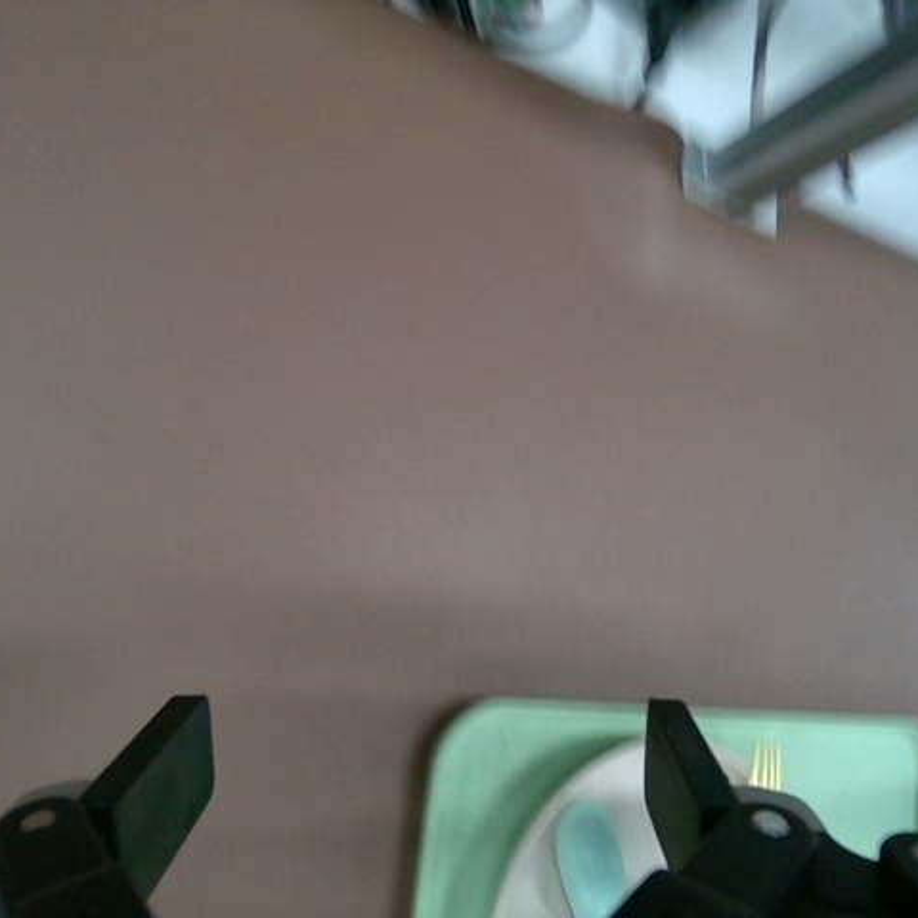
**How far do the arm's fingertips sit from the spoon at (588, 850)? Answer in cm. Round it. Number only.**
24

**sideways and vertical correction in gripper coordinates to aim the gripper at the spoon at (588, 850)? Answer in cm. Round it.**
7 right and 14 down

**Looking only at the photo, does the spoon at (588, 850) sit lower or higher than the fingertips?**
lower

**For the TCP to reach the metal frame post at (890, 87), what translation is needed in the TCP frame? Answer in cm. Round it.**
21 right, 23 up and 21 forward

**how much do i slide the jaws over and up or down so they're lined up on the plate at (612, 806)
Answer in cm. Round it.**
8 right and 13 down

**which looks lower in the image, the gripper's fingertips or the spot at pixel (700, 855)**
the spot at pixel (700, 855)

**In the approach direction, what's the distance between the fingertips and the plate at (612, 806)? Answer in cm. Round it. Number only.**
20

